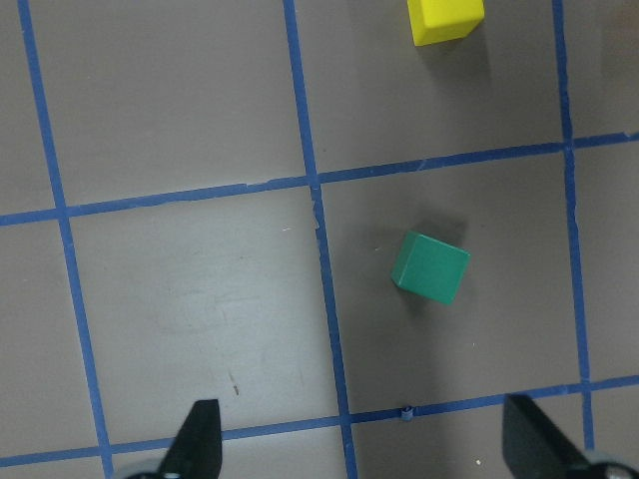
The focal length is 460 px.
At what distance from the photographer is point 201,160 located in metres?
0.432

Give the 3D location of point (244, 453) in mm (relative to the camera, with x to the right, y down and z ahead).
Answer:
(-80, 216, 463)

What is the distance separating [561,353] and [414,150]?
0.247m

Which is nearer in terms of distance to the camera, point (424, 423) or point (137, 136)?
point (137, 136)

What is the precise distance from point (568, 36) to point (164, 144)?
15.20 inches

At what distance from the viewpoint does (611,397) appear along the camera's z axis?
459mm

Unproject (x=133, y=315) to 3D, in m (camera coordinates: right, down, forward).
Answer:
(-0.184, 0.075, 0.447)

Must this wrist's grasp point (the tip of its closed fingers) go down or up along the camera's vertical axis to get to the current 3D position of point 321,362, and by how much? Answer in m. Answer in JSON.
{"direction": "down", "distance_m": 0.063}

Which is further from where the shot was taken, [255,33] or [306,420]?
[306,420]

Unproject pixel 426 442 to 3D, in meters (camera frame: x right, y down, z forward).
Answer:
(0.103, 0.205, 0.463)

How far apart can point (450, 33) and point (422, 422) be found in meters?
0.367

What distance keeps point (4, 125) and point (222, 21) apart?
0.224 m

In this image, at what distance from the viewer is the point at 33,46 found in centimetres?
42.0

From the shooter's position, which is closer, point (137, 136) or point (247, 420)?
point (137, 136)

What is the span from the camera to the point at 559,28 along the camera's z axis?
42.2cm

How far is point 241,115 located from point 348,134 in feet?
0.333

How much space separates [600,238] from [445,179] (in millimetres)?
161

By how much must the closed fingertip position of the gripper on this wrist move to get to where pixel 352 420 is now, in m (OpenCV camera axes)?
(0.017, 0.123, 0.299)

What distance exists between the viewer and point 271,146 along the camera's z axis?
0.431 metres

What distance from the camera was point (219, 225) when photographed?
438 millimetres

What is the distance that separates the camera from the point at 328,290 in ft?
1.463

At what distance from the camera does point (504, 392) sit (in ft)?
1.502

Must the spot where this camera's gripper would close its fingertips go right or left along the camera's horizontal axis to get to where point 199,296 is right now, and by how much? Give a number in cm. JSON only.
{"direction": "left", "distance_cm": 13.2}

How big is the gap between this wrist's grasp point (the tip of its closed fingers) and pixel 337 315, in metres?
0.289

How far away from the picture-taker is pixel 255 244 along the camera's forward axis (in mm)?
441
